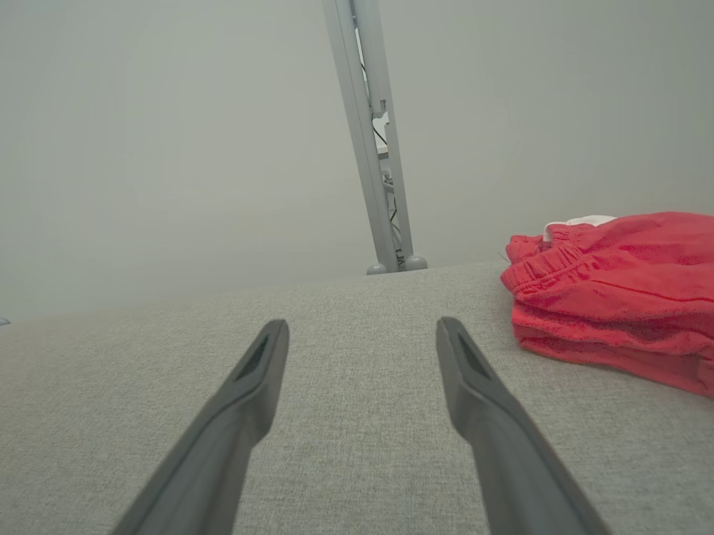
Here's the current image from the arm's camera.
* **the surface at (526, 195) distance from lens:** 59.5 cm.
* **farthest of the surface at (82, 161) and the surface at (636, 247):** The surface at (82, 161).
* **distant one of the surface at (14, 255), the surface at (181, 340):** The surface at (14, 255).
